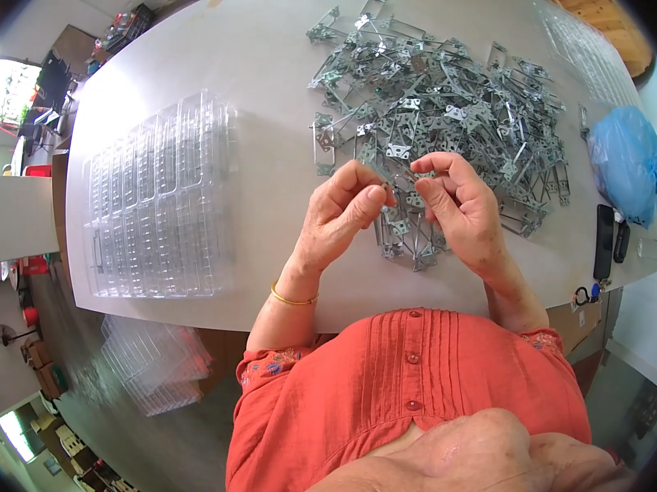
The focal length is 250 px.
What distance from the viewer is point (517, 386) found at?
0.558 feet

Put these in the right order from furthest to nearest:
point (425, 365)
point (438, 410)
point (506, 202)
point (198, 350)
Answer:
point (198, 350) → point (506, 202) → point (425, 365) → point (438, 410)

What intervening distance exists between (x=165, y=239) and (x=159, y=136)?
0.631ft

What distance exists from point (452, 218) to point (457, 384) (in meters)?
0.168

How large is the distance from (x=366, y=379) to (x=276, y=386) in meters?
0.107

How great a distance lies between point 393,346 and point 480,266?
0.125 meters

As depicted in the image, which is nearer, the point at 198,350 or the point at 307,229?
the point at 307,229

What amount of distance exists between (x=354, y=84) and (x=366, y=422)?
1.472ft

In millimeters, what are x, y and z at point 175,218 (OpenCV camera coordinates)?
(-258, -48, 368)

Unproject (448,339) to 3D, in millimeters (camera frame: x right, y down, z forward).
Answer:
(136, 104, 247)

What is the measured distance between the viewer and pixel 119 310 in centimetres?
48.0

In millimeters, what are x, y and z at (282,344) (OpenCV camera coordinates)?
(-67, 145, 348)

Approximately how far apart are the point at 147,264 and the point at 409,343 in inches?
17.82

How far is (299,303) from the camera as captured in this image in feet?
1.064

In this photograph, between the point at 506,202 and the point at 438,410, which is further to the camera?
the point at 506,202

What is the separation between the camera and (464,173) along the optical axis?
0.211m

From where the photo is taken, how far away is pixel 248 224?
1.362 ft

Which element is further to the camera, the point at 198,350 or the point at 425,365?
the point at 198,350

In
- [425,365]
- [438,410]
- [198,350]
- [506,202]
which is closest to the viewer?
[438,410]

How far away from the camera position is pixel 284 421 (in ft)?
0.668

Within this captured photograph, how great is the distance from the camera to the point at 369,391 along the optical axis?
213 millimetres

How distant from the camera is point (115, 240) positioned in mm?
391

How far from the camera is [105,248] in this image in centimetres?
39.8
